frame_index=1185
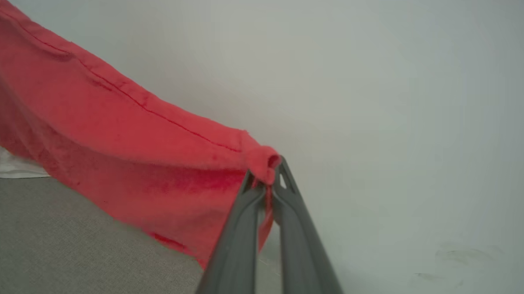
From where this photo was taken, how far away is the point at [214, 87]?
Around 14.8 inches

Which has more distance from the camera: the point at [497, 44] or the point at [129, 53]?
The point at [129, 53]

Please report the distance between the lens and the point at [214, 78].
Around 14.5 inches

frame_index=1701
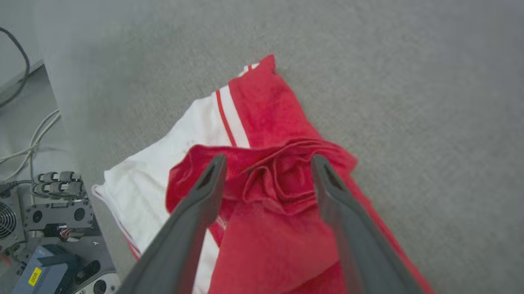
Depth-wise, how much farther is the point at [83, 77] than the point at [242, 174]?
Around 2.9 inches

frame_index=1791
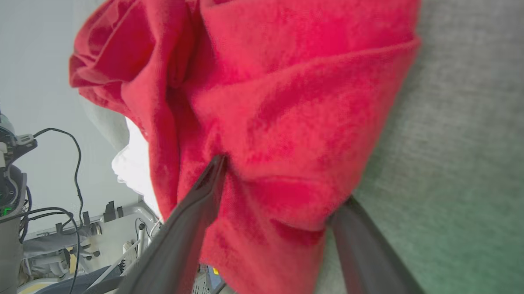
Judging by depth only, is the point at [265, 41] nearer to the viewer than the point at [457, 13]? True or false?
False

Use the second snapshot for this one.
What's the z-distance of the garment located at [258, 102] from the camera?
Around 6.8 inches

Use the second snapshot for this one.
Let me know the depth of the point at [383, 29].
Around 7.3 inches

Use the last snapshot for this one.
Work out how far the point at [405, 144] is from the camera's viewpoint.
Around 2.6 inches

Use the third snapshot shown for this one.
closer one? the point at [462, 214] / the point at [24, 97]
The point at [462, 214]

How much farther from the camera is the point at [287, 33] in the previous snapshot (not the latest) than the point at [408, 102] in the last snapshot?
5.2 inches

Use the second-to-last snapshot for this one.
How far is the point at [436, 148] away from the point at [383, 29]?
Around 4.5 inches

